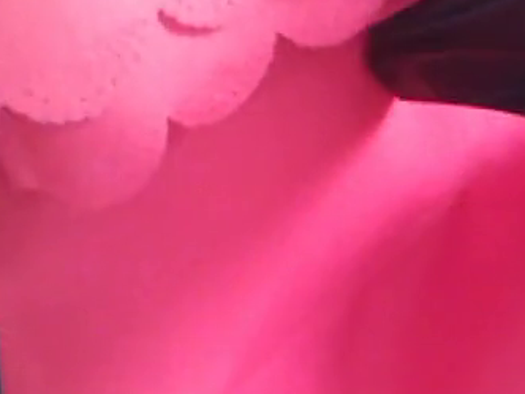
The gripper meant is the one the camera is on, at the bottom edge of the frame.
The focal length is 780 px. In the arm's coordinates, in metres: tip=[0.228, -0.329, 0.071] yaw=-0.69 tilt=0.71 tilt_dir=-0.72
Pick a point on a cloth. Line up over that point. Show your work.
Cloth: at (263, 307)
Spot straight below the gripper: (78, 227)
Offset right in the image ≈ 0.049 m
Offset up in the image ≈ -0.037 m
Image right, in the arm's axes = (cos(yaw), sin(yaw)) = (cos(-0.69), sin(-0.69)) = (0.771, -0.637)
Image up, in the arm's axes = (-sin(yaw), cos(yaw)) = (0.637, 0.771)
Move = offset right × image right + offset up × image up = 0.049 × (0.771, -0.637) + (-0.037) × (0.637, 0.771) = (0.014, -0.060) m
Goal = tip + move = (0.228, -0.329) + (0.014, -0.060) = (0.242, -0.389) m
Length of the move = √(0.014² + (-0.060)²) = 0.062 m
Already lined up (within 0.02 m)? 0.062 ≥ 0.02, so no
